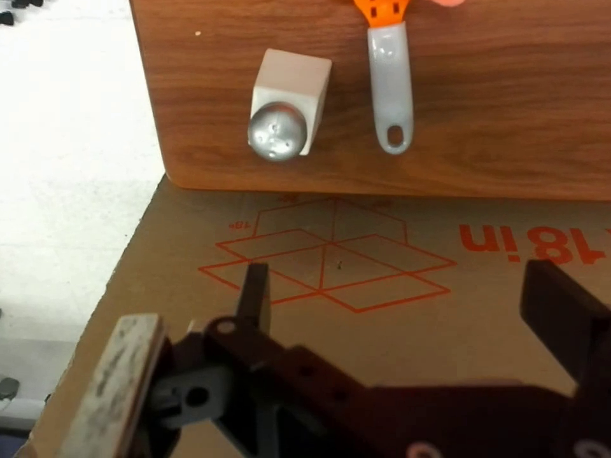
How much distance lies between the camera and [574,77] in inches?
9.55

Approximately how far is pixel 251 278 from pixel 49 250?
54.40 inches

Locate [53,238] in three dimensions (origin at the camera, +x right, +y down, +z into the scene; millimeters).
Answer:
(-698, 26, 1304)

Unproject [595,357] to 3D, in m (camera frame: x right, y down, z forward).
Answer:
(0.059, 0.026, 0.094)

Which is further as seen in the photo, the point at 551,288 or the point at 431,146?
the point at 431,146

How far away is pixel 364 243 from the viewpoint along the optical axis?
0.305m

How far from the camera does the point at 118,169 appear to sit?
1162mm

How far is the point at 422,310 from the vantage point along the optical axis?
0.874ft

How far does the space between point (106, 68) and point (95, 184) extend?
0.306 m

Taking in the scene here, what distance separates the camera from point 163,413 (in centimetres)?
11.2

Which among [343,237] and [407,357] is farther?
[343,237]

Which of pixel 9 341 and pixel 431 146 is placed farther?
pixel 9 341

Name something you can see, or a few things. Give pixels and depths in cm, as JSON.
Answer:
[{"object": "table", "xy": [543, 128], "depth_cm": 25.8}]

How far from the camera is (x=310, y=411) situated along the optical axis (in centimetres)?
8.1

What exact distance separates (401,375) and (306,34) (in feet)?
0.608

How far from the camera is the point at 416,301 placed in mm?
272

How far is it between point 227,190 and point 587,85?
0.214 meters

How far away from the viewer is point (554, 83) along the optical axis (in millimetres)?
245
